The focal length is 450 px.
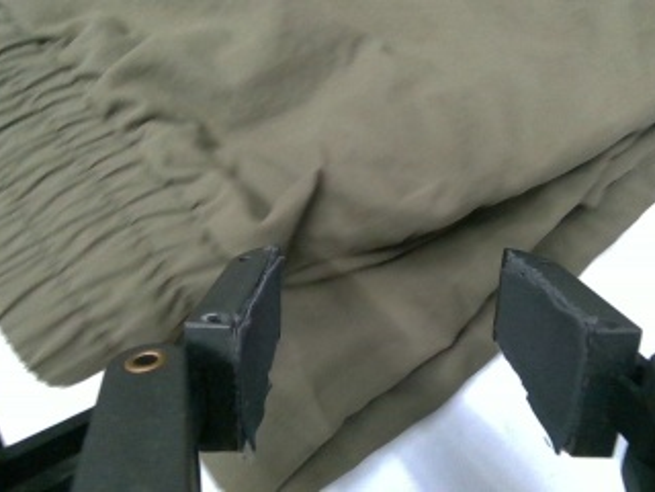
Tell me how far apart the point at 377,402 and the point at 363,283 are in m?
0.03

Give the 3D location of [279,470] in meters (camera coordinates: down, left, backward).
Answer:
(0.050, 0.011, -0.098)

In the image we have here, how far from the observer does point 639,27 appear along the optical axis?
15.0 centimetres

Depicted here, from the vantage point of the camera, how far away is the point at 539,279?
0.08 m

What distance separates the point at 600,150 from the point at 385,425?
0.09 m

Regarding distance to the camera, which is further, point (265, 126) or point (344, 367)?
point (265, 126)

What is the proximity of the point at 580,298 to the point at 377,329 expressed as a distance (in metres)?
0.05

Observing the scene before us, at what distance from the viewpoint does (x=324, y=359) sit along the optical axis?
0.341ft

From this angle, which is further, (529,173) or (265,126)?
(265,126)

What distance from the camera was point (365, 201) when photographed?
0.11 m

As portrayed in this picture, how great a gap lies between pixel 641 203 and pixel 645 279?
0.02 m

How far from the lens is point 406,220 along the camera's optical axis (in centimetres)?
11.0

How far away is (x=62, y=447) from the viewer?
6.2 centimetres

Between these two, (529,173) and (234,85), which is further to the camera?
(234,85)

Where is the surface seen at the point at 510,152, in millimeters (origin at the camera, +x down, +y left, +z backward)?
(-27, -54, -128)

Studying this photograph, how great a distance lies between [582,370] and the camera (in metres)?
0.07

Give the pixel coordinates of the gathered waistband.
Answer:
[44, 185]

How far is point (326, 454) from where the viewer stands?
0.327 ft

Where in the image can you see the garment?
[363, 132]
